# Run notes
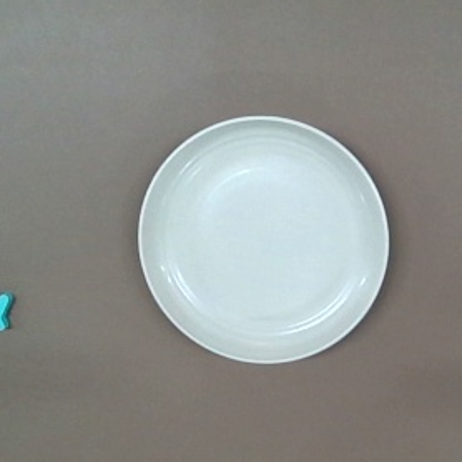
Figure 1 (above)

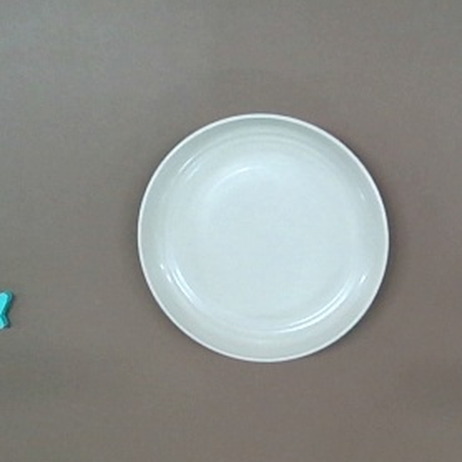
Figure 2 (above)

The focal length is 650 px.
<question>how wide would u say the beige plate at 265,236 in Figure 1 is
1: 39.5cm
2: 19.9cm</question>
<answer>2</answer>
